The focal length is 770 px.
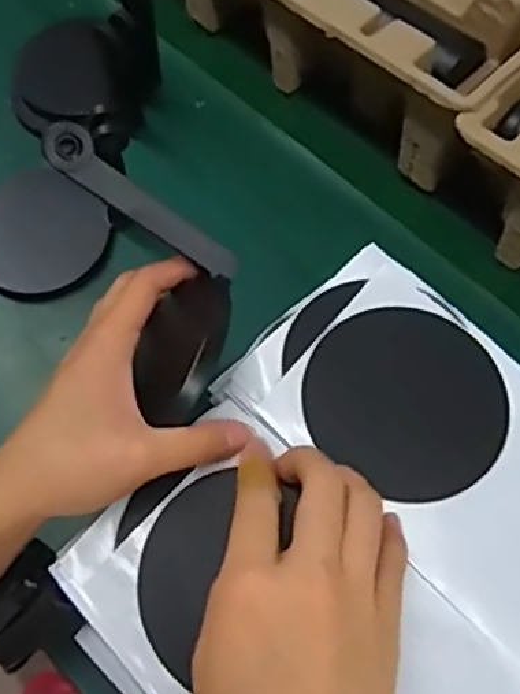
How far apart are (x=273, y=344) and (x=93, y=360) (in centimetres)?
9.5

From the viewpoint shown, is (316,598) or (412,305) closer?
(316,598)

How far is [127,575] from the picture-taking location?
338 mm

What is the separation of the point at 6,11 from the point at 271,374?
441 mm

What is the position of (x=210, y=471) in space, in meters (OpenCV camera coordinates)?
(-0.023, 0.055, 0.355)

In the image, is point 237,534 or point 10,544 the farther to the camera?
point 10,544

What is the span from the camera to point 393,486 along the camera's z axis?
0.36 m

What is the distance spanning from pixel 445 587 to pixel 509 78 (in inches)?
11.79

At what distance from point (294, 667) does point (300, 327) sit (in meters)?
0.17

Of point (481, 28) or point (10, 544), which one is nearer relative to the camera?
point (10, 544)

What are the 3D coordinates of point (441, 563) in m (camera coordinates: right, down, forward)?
(0.078, 0.092, 0.350)

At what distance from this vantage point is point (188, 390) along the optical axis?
33.9cm

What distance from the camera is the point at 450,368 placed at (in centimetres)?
38.6

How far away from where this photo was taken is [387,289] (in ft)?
1.31

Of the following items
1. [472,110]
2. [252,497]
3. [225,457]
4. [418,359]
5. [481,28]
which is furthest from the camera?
[481,28]

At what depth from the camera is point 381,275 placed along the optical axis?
405mm

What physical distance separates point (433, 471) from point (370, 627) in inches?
3.89

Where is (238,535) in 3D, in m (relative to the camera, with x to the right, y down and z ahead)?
(-0.009, 0.072, 0.305)

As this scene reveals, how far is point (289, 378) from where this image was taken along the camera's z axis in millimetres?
383

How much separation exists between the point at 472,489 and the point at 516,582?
4.1cm

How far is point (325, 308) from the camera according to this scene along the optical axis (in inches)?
15.63

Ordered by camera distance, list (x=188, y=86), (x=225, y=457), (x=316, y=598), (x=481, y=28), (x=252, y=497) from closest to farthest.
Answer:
(x=316, y=598) < (x=252, y=497) < (x=225, y=457) < (x=481, y=28) < (x=188, y=86)

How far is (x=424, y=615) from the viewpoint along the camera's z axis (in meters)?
0.34
